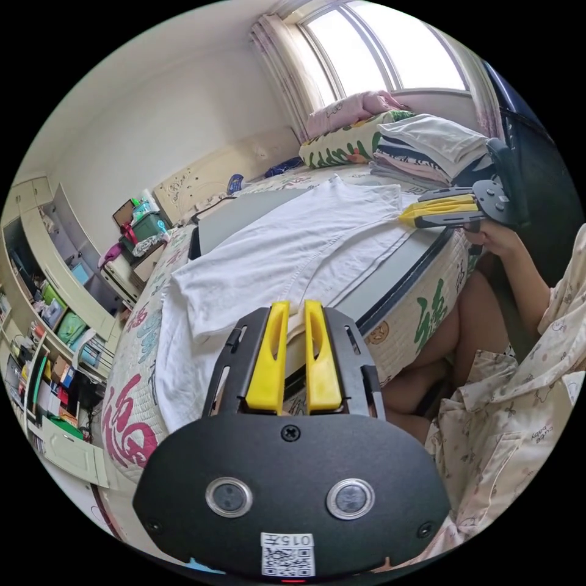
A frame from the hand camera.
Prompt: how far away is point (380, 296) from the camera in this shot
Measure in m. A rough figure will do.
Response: 0.24 metres

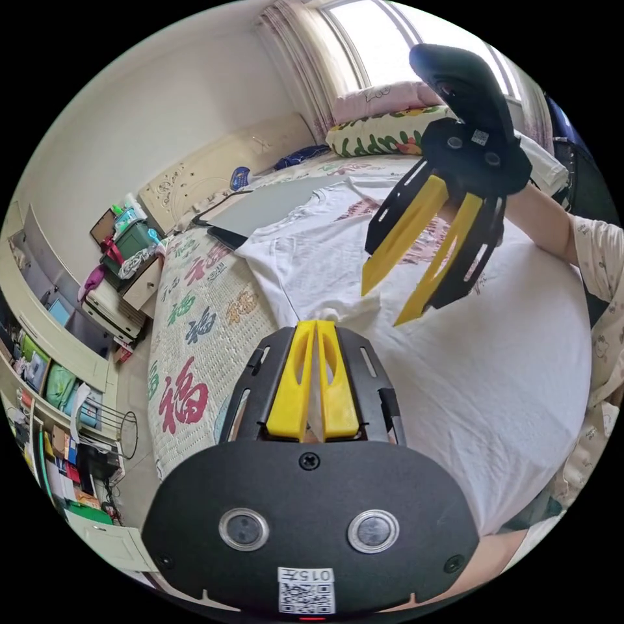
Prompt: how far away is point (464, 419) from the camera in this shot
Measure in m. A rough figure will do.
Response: 0.15 metres

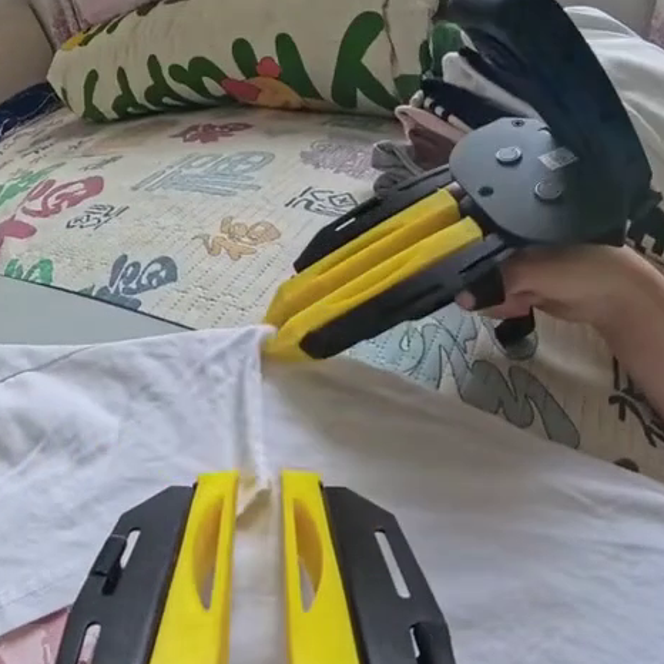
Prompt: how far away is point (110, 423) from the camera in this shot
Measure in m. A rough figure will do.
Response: 0.27 metres

